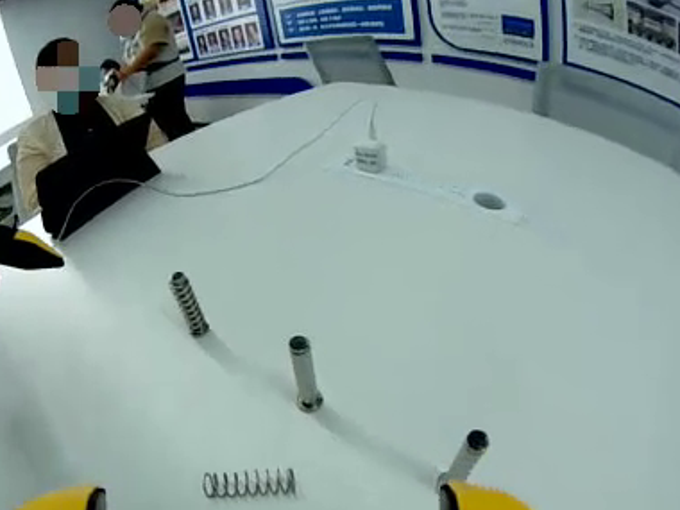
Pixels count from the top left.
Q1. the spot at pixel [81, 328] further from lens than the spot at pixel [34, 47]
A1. No

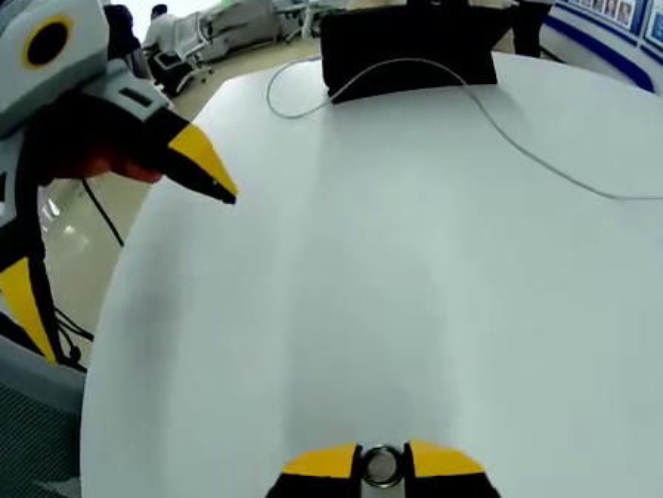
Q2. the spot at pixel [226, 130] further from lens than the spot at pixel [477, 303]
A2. Yes

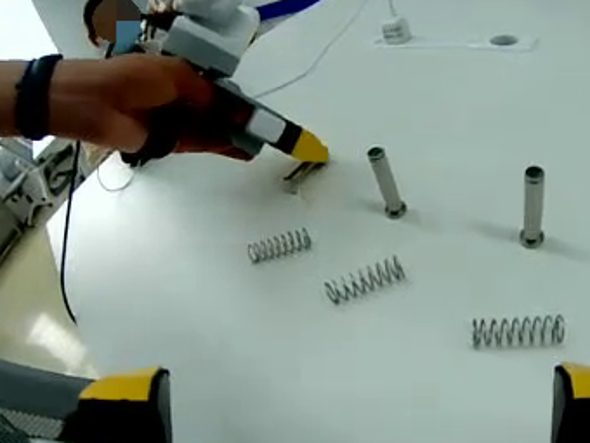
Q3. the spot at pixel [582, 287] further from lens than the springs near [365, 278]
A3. No

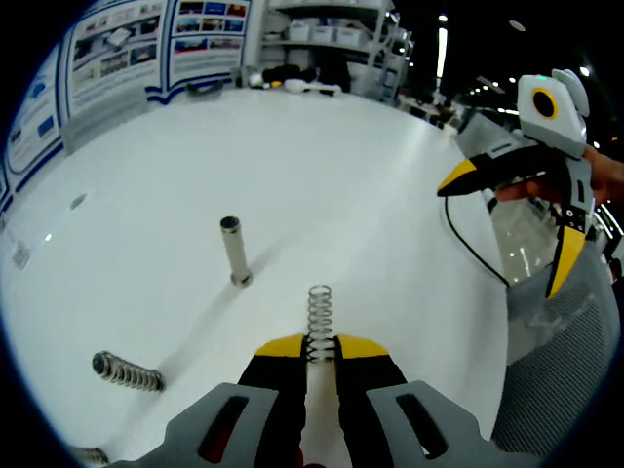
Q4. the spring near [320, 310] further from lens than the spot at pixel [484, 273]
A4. No

